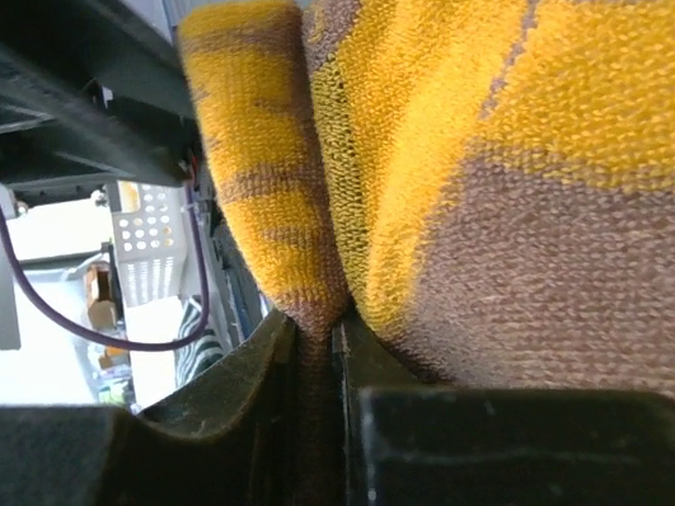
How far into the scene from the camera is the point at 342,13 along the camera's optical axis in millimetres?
126

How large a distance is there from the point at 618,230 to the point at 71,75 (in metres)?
0.17

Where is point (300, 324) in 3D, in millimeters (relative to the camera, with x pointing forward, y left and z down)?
(121, 8, 16)

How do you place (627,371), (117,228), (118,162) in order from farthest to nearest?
(117,228) → (118,162) → (627,371)

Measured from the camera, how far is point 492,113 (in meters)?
0.09

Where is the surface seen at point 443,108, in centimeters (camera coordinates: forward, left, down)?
(10.4, -2.0, -2.7)

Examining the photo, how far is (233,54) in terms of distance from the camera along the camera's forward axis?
0.438 ft

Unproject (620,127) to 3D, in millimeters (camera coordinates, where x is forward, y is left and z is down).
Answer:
(76, -40, -18)

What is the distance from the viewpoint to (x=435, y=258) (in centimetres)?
10.4

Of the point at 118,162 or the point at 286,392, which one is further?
the point at 118,162

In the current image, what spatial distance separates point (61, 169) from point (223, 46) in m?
0.07

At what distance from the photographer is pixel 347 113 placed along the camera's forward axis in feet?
0.41

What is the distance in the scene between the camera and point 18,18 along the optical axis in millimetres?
168

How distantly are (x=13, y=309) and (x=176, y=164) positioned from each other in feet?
3.31

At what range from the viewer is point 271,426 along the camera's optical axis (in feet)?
0.24

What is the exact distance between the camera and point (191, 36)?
0.14m

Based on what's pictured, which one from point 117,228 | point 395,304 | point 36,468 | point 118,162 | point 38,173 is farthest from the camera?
point 117,228

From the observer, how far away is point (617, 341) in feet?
0.26

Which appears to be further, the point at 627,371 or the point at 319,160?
the point at 319,160

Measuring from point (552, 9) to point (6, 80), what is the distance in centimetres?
12.4

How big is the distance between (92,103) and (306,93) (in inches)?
2.16

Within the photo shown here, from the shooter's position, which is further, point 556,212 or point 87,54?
point 87,54

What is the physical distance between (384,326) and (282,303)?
24 millimetres
